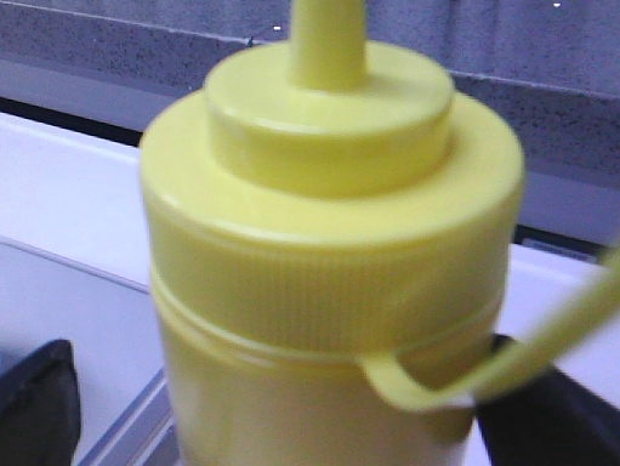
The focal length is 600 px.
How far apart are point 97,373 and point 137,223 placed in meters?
0.163

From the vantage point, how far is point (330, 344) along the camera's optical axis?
81 millimetres

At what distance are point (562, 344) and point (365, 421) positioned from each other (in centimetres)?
4.4

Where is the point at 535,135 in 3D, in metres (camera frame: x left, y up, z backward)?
(-0.115, 0.050, -0.314)

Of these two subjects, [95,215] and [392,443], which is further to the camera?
[95,215]

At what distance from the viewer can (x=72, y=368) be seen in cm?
10.7

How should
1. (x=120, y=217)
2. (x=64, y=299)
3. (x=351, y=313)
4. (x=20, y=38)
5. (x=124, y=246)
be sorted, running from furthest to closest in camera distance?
(x=20, y=38) > (x=120, y=217) > (x=124, y=246) > (x=64, y=299) > (x=351, y=313)

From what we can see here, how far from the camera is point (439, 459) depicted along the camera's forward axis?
0.346ft

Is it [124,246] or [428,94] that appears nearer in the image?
[428,94]

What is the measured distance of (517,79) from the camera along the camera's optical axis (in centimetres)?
30.8

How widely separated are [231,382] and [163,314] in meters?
0.016

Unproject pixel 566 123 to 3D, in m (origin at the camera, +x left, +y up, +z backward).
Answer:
(-0.126, 0.055, -0.304)

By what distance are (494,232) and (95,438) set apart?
0.166 metres

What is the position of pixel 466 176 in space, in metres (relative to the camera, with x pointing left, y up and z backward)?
(-0.021, 0.008, -0.081)

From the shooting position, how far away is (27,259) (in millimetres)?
281

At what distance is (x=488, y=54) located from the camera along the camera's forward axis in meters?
0.343

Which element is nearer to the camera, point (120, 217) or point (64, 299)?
point (64, 299)

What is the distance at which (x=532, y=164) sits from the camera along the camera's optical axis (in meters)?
0.331

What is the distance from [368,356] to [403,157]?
0.088 feet

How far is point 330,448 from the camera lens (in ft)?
0.303

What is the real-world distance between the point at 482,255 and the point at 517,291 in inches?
10.02

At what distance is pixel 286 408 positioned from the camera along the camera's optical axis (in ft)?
0.294

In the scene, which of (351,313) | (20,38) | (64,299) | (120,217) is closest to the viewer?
(351,313)
